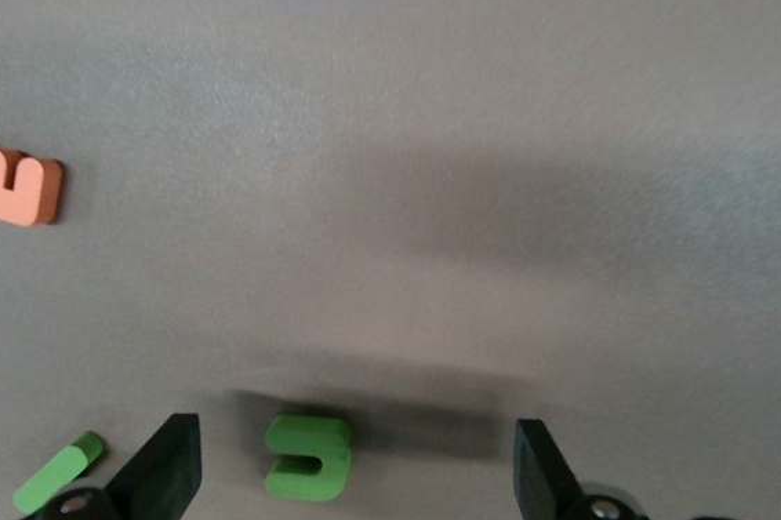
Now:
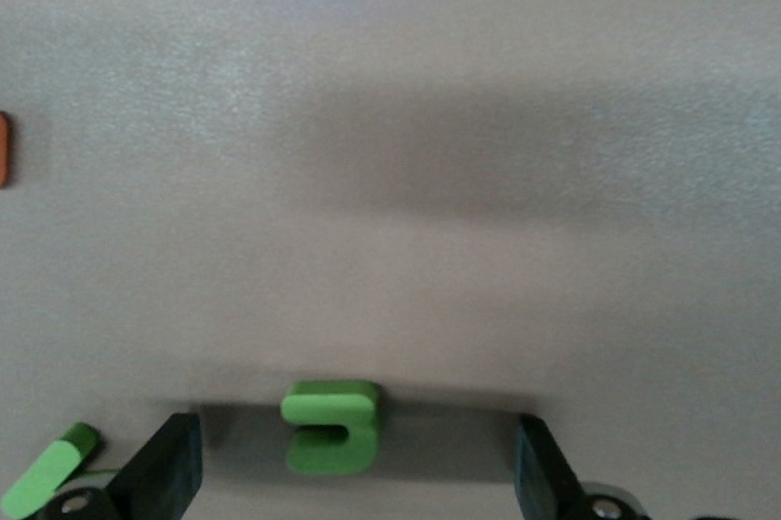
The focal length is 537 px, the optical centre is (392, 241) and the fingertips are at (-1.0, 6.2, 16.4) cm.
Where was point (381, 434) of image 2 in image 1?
[352, 468]
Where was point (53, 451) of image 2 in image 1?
[63, 455]
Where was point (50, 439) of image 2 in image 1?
[62, 444]
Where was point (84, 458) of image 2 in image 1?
[90, 463]
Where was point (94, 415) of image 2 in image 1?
[103, 426]
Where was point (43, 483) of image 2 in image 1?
[52, 482]
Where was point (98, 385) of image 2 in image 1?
[110, 399]
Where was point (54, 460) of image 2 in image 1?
[64, 462]
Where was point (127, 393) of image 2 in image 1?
[135, 408]
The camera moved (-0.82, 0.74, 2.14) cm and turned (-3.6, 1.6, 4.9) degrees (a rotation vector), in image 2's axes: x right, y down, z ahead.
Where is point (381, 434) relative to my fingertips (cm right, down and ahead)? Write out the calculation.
In image 1: (352, 468)
Lens distortion: small
Corrected for the turn = (352, 468) rotated by (3.6, -1.6, -4.9) degrees = (356, 433)
Parallax in x = 356 − 381 = -25 px
Pixels from centre = 356 − 392 = -36 px
Depth = (focal length × move right − pixels from centre × move ahead) ÷ parallax = (537 × (-0.82) − (-36) × 2.14) ÷ (-25) = (-440.34 − (-77.04)) ÷ (-25) = -363.3 ÷ (-25) = 14.5 cm
Right of the camera = (x − centre x) × depth ÷ focal length = (381 − 392) × 14.5 ÷ 537 = -0.3 cm
Down from the camera = (y − centre y) × depth ÷ focal length = (434 − 241) × 14.5 ÷ 537 = 5.2 cm
From the fingertips = (right, down, depth) − fingertips = (-0.3, 5.2, 14.5) − (-1.0, 6.2, 16.4) = (0.7, -1.0, -1.9) cm
If I closed now, would that point be between the fingertips? maybe
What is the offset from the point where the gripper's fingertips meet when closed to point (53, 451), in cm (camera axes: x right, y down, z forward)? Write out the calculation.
In image 1: (63, 455)
Lens distortion: small, but the parallax is too slight for a reliable depth
Depth by eye ≈ 14.4 cm
Right of the camera = (x − centre x) × depth ÷ focal length = (53 − 392) × 14.4 ÷ 537 = -9.1 cm
Down from the camera = (y − centre y) × depth ÷ focal length = (451 − 241) × 14.4 ÷ 537 = 5.6 cm
From the fingertips = (right, down, depth) − fingertips = (-9.1, 5.6, 14.4) − (-1.0, 6.2, 16.4) = (-8.1, -0.6, -2.0) cm
If I closed now, would that point be between the fingertips? no
